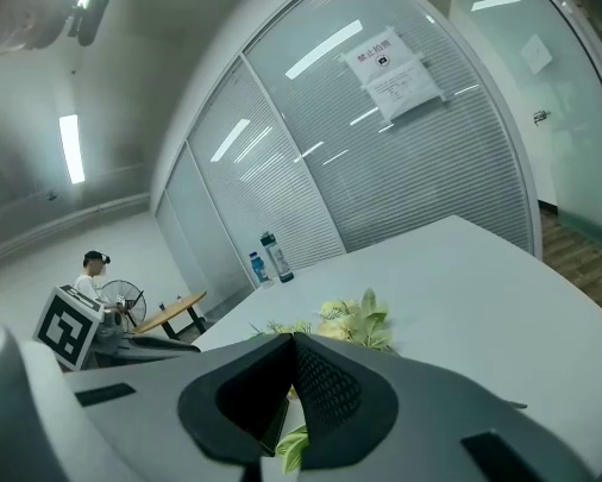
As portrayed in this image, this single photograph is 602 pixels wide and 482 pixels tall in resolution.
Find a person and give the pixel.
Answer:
(89, 282)

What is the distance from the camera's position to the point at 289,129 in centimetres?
108.7

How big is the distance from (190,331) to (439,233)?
4.133 m

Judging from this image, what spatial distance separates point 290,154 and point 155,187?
9.909 ft

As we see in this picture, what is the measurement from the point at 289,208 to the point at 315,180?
0.290 m

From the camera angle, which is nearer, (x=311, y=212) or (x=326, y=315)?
(x=326, y=315)

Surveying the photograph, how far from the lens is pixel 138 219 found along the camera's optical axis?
9.730 ft

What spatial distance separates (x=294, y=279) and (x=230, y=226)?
3.908ft

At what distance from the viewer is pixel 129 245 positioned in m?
2.727

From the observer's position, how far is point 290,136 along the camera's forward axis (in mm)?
1090

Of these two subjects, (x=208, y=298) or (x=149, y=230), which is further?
(x=149, y=230)

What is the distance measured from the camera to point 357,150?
932mm

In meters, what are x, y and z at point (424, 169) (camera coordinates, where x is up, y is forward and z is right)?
(0.366, 0.791, 0.630)

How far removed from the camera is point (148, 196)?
2974 mm

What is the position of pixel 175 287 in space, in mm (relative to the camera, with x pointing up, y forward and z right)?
(-937, 3126, -2542)

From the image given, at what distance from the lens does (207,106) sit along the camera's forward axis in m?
1.408

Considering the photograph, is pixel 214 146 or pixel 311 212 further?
pixel 214 146

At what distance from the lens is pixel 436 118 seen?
0.671 meters
